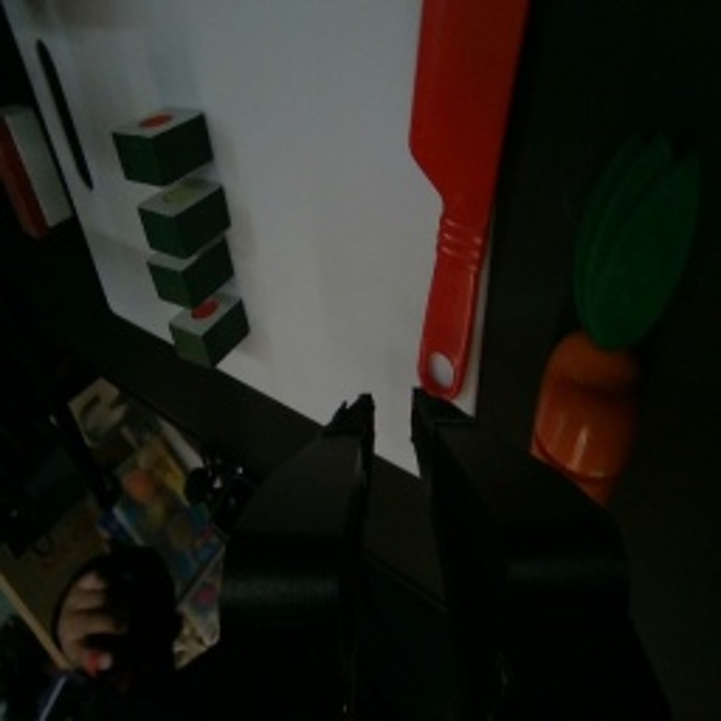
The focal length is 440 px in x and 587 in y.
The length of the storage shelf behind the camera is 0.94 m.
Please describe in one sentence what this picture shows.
A dimly lit view past a dark gripper shows a white board holding a red plastic utensil and a row of four green-sided blocks, with an orange and green toy vegetable beside it on a dark surface.
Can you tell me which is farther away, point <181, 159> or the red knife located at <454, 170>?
point <181, 159>
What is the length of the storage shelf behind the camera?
It is 0.94 m.
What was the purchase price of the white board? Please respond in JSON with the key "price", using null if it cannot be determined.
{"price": null}
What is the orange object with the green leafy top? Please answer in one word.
Carrot
